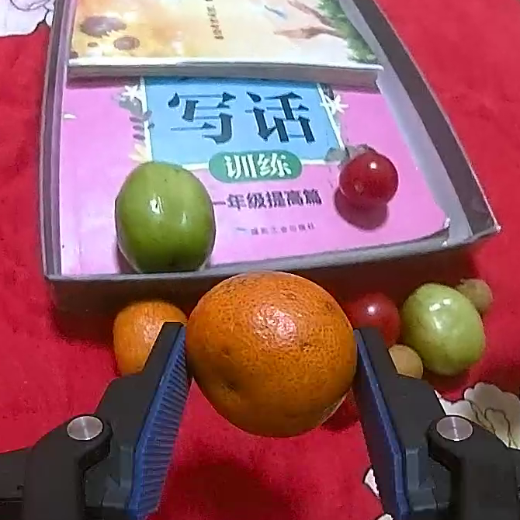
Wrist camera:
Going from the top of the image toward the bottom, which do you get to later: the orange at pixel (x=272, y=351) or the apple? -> the orange
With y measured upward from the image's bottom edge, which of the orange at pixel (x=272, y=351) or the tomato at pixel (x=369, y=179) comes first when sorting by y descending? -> the tomato
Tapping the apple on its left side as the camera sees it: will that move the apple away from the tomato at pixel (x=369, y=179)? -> no
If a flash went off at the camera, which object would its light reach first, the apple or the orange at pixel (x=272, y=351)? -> the orange
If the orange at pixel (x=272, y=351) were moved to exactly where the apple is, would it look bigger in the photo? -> no
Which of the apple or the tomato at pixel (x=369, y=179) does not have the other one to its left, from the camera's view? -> the apple
